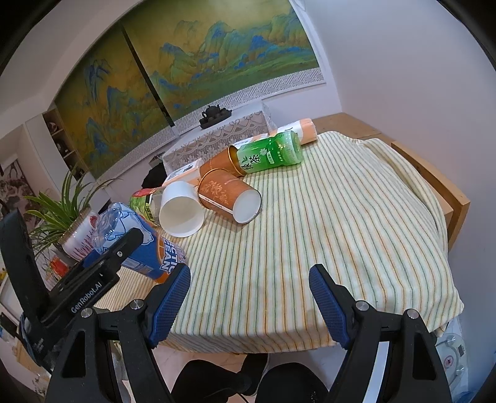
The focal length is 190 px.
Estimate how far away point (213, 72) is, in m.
1.316
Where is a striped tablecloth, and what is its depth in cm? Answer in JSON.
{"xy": [341, 216], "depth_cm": 21.3}
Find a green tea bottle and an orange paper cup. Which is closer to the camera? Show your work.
Green tea bottle: pixel (270, 153), depth ≈ 34.2 cm
Orange paper cup: pixel (229, 198), depth ≈ 25.3 cm
Comparison: 25.3 < 34.2
Closer: orange paper cup
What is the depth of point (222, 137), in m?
1.046
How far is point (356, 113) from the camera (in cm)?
120.1
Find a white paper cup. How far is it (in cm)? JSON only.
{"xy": [181, 210], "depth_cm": 29.4}
